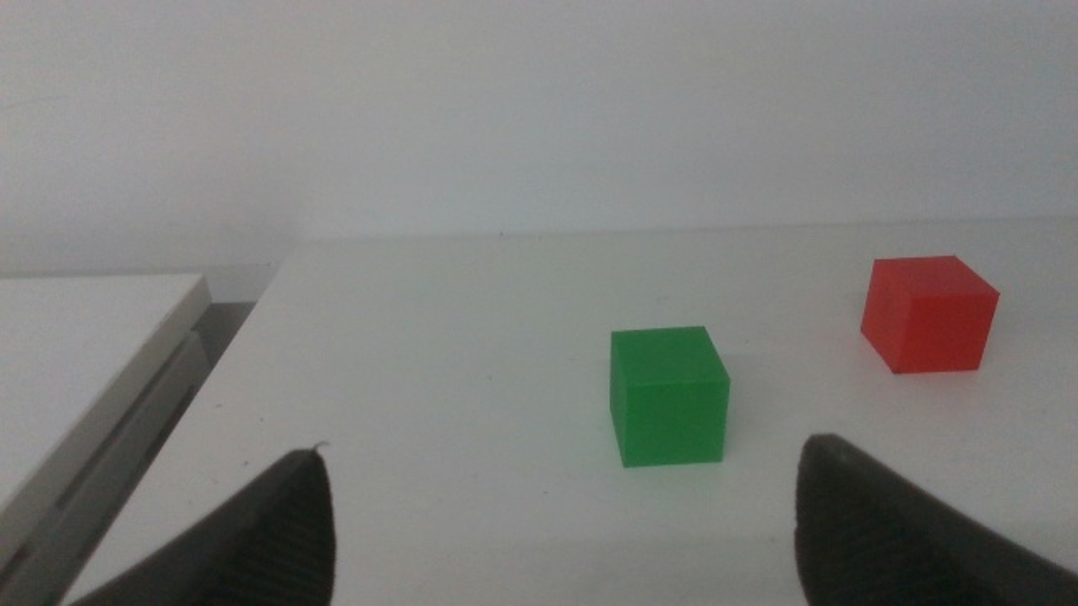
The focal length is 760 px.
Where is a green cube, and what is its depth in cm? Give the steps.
Location: (669, 396)
Edge pixels: (666, 329), (674, 463)
Size in pixels = √((674 - 666)² + (463 - 329)²) = 134 px
Actual size ≈ 6.7 cm
Distance = focal length · actual size / size in pixels = 760 · 6.7 / 134 = 38.0 cm
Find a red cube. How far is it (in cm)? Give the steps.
Location: (927, 315)
Edge pixels: (930, 256), (930, 372)
Size in pixels = 372 - 256 = 116 px
Actual size ≈ 6.9 cm
Distance = focal length · actual size / size in pixels = 760 · 6.9 / 116 = 45.2 cm
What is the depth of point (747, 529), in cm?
34.2
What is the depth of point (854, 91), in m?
0.593
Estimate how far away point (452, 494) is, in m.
0.368
